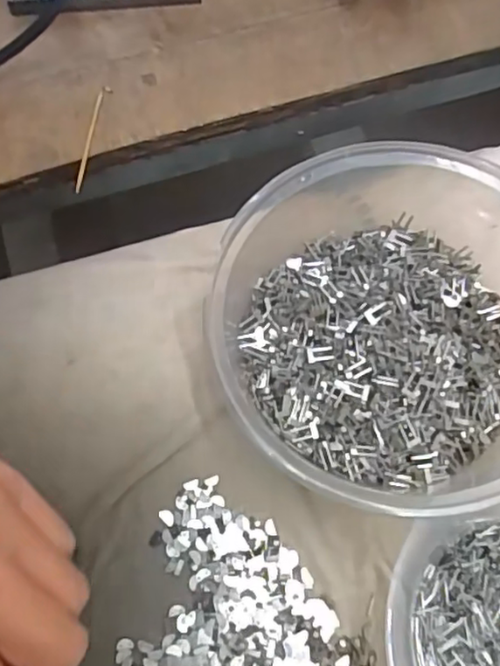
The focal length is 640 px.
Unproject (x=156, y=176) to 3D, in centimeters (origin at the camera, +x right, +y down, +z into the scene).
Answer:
(-5.3, -9.0, 36.5)

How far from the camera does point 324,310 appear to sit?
24.9 cm

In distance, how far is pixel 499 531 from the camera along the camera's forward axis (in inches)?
10.10

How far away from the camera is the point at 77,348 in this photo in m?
0.298

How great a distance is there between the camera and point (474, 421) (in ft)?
0.816

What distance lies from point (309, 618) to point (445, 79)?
27.0 centimetres

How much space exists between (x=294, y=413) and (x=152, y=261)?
11.8 centimetres

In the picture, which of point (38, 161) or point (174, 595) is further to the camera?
point (38, 161)

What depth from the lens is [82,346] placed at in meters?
0.297

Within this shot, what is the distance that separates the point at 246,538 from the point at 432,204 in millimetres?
191

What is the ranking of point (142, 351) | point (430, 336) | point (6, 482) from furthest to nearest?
point (142, 351)
point (430, 336)
point (6, 482)

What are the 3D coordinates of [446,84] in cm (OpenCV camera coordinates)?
(10.5, -13.3, 34.1)

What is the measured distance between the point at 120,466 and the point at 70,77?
19.2 cm

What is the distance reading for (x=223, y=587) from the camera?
0.837 ft

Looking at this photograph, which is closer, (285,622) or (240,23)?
(285,622)

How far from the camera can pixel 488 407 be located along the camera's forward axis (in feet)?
0.827

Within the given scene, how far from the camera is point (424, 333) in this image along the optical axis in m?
0.247

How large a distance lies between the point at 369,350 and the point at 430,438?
0.134 ft

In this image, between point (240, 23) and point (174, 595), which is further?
point (240, 23)

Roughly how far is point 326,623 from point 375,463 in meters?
0.069

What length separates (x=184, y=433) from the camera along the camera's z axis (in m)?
0.279

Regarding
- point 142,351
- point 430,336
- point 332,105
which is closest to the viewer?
point 430,336

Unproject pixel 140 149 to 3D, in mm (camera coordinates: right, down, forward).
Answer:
(-53, -89, 310)
